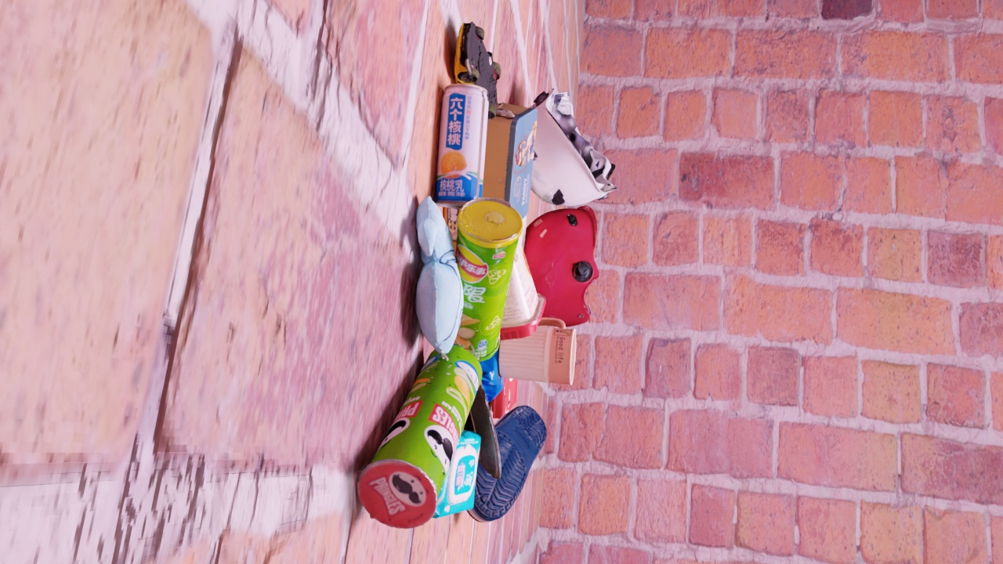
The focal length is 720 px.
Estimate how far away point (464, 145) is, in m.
0.789
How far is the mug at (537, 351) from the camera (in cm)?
108.2
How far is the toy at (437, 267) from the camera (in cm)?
76.0
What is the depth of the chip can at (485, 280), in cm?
84.6
